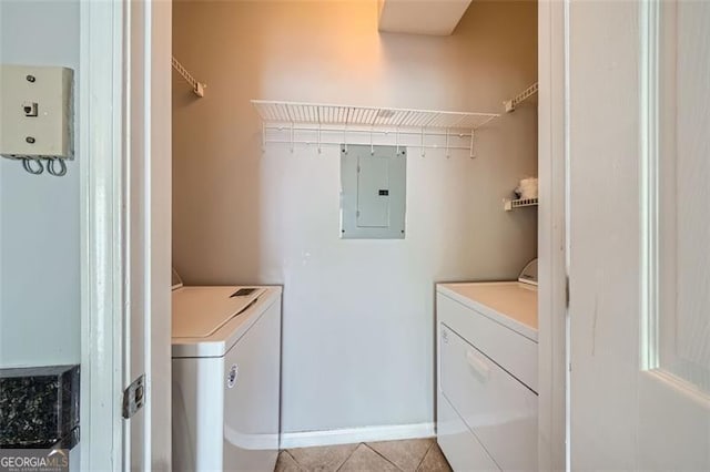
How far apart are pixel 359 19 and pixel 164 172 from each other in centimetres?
161

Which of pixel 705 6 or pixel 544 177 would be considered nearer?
pixel 705 6

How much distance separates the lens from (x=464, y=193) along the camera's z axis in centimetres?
180

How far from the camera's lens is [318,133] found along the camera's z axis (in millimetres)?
1680

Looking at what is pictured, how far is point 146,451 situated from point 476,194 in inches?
70.8

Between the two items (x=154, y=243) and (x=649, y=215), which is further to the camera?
(x=154, y=243)

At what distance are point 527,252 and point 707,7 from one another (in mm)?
1692

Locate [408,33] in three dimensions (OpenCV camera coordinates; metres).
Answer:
(0.31, -1.16, 1.74)

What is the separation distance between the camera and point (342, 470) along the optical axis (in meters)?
1.52

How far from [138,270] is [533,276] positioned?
1792 mm

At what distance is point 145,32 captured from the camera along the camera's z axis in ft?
1.67

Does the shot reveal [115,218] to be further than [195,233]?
No

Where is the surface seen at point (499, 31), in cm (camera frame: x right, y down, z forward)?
(87, -122, 182)

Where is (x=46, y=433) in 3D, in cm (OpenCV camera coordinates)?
(-43, 28, 43)

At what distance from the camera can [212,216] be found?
1.65 m

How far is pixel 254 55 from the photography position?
1.65 meters

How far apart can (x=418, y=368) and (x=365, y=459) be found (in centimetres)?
54

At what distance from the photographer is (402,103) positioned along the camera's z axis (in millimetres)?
1741

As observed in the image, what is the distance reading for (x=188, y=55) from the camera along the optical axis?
1.62 m

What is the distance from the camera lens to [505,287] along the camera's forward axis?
163cm

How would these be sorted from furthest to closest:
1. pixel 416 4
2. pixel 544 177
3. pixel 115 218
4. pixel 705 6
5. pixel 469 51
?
pixel 469 51, pixel 416 4, pixel 544 177, pixel 115 218, pixel 705 6

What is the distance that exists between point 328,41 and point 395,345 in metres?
1.75

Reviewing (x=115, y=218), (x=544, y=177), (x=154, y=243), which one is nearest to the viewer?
(x=115, y=218)
